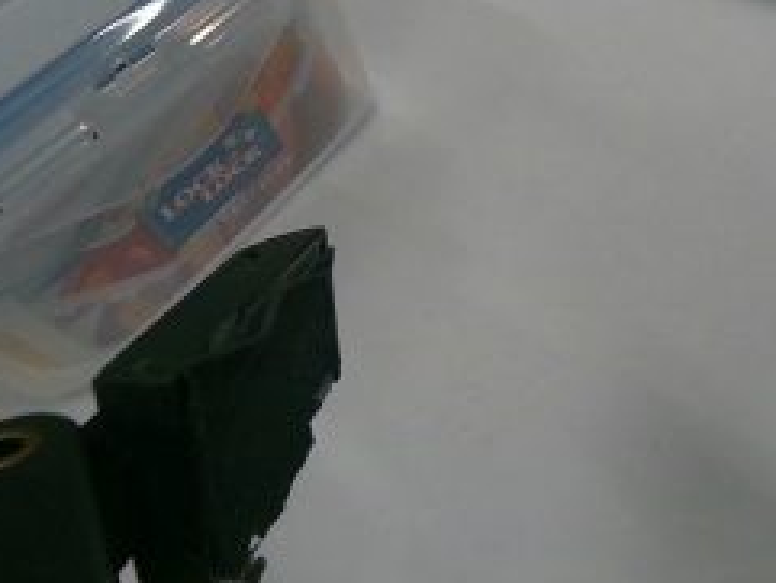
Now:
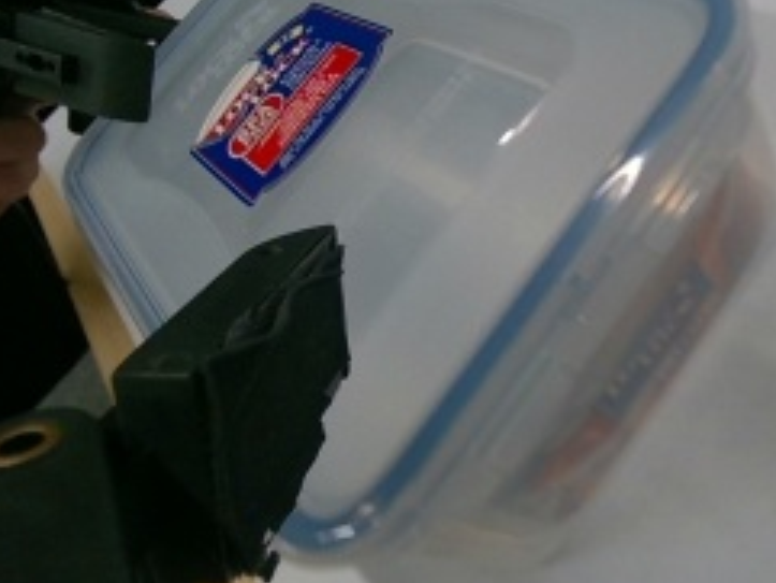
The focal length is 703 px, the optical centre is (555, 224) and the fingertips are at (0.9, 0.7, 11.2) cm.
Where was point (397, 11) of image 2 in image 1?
out of view
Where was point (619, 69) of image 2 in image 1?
out of view
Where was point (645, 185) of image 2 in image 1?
[185, 5]
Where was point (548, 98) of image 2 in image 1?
out of view
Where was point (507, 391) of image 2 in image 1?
[18, 139]
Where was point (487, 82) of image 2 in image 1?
out of view
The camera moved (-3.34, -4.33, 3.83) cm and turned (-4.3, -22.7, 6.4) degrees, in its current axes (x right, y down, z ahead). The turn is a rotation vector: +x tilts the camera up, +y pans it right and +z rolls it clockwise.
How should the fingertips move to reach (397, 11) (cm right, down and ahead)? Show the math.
In image 1: out of view, so can't triangulate
Depth ≈ 16.2 cm
Right of the camera = (x - centre x) × depth / focal length = (397 - 555) × 16.2 / 703 = -3.6 cm
Down from the camera = (y - centre y) × depth / focal length = (11 - 224) × 16.2 / 703 = -4.9 cm
Offset = (right, down, depth) - fingertips = (-3.6, -4.9, 16.2) - (0.9, 0.7, 11.2) = (-4.5, -5.6, 5.0) cm
Between the fingers? no
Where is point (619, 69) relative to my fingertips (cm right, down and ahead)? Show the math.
In image 1: out of view, so can't triangulate
Depth ≈ 12.1 cm
Right of the camera = (x - centre x) × depth / focal length = (619 - 555) × 12.1 / 703 = 1.1 cm
Down from the camera = (y - centre y) × depth / focal length = (69 - 224) × 12.1 / 703 = -2.7 cm
Offset = (right, down, depth) - fingertips = (1.1, -2.7, 12.1) - (0.9, 0.7, 11.2) = (0.2, -3.4, 0.9) cm
Between the fingers? no
